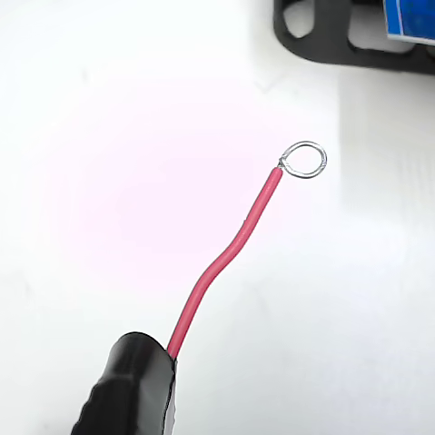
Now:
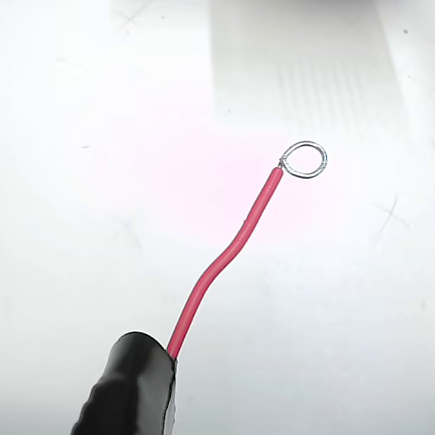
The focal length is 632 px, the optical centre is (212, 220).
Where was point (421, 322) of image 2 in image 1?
out of view
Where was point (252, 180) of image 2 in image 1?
[372, 254]
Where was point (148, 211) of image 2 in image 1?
[278, 273]
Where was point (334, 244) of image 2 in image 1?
out of view
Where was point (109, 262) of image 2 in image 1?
[238, 317]
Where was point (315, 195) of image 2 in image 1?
[425, 273]
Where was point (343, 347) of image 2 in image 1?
[434, 409]
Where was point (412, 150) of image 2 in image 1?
out of view
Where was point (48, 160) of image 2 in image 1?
[186, 215]
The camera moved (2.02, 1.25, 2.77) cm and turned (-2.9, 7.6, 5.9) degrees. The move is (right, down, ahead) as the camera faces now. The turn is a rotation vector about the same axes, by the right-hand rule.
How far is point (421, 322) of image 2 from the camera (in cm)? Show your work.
Match in image 1: out of view, so can't triangulate
Depth ≈ 24.0 cm
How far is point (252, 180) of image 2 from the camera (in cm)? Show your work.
Match in image 1: (372, 254)
Lens distortion: too large to triangulate
Depth ≈ 26.8 cm
